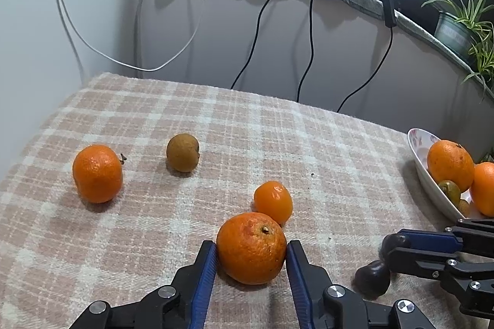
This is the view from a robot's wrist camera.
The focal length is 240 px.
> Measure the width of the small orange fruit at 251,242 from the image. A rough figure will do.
34 millimetres
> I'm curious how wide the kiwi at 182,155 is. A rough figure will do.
23 millimetres
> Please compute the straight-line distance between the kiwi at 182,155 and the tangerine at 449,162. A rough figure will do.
275 millimetres
